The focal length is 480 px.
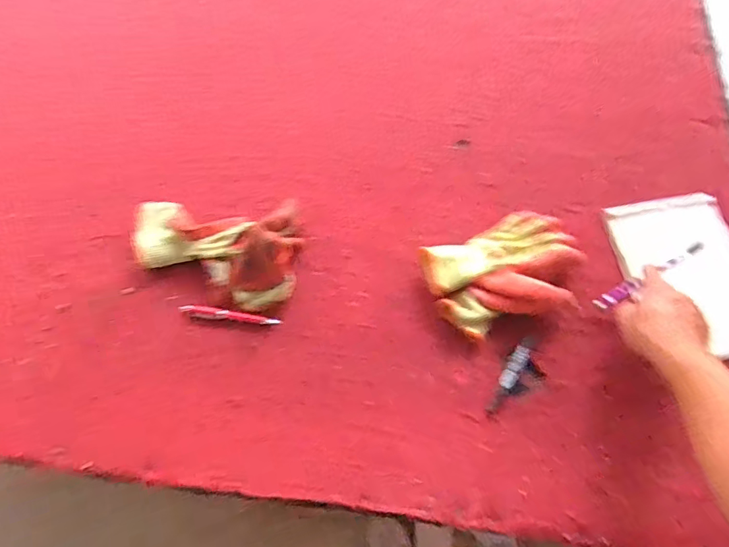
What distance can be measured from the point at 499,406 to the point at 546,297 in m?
0.168

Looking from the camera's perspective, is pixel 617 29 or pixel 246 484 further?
pixel 617 29

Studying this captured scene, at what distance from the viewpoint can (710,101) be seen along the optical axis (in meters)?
0.860

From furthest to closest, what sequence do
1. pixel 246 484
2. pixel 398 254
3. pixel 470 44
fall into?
pixel 470 44 → pixel 398 254 → pixel 246 484

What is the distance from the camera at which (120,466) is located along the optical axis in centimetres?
65.0

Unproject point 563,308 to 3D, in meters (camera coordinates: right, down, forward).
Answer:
(0.296, 0.051, 0.711)

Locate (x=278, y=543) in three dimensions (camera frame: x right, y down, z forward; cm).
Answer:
(-24.6, 77.1, 136.6)

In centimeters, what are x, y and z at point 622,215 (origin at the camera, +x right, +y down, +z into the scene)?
(43.0, -9.7, 79.6)

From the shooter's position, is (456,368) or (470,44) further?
(470,44)

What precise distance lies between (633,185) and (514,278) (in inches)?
12.62

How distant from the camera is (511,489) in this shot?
638 millimetres

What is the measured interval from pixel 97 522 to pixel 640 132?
1759mm

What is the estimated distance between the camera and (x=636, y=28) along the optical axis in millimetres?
1000

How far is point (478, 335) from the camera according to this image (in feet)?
2.334

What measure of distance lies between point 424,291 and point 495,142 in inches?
13.46

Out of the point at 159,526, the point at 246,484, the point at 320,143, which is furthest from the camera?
the point at 159,526

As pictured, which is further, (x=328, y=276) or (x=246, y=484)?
(x=328, y=276)

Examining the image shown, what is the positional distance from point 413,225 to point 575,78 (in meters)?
0.483

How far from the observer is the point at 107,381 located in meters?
0.709

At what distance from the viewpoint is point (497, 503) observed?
0.632 meters

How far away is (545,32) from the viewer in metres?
1.019

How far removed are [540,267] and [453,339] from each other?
17.0 centimetres

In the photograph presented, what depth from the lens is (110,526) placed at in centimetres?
145.2
